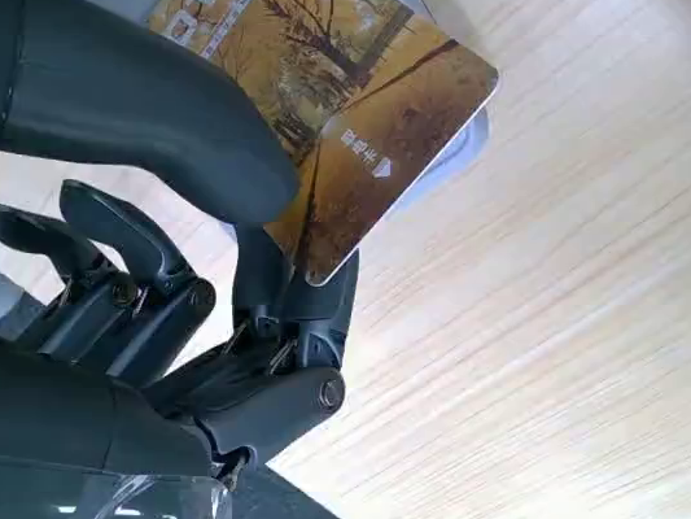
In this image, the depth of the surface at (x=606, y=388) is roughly 10.3in.
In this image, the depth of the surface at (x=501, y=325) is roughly 9.5in.
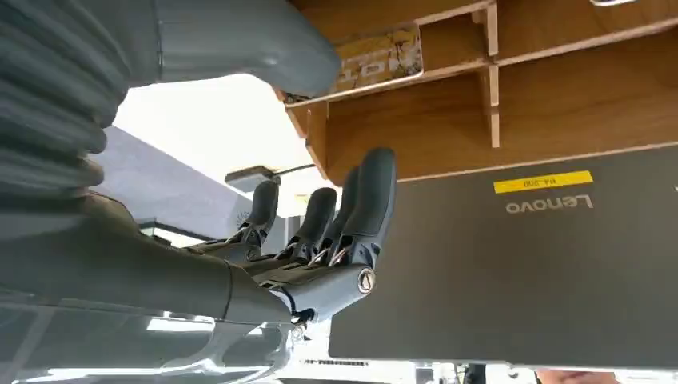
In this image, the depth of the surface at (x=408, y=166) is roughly 7.9in.
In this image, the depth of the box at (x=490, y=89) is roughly 6.3in.
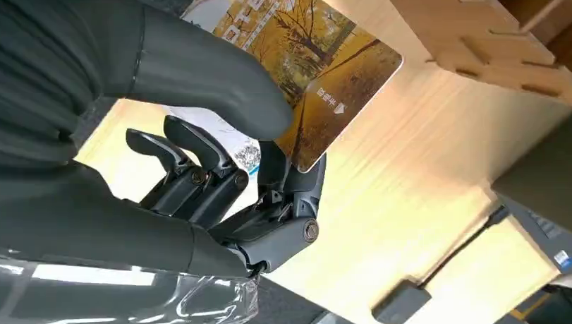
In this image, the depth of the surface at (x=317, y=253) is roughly 13.9in.
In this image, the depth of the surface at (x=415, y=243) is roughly 15.0in.
